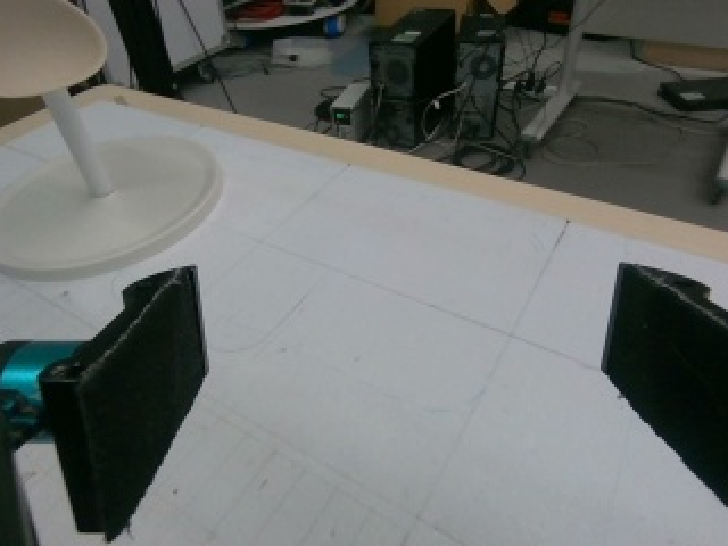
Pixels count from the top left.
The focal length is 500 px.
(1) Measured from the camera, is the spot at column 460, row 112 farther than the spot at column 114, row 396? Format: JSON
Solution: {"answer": true}
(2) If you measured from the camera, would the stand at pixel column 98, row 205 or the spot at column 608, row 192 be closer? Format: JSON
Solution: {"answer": "stand at pixel column 98, row 205"}
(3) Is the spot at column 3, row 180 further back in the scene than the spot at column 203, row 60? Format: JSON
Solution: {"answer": false}
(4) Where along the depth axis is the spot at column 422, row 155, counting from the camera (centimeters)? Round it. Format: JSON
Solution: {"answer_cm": 175}
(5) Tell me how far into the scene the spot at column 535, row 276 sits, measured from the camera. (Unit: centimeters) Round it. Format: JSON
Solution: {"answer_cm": 34}
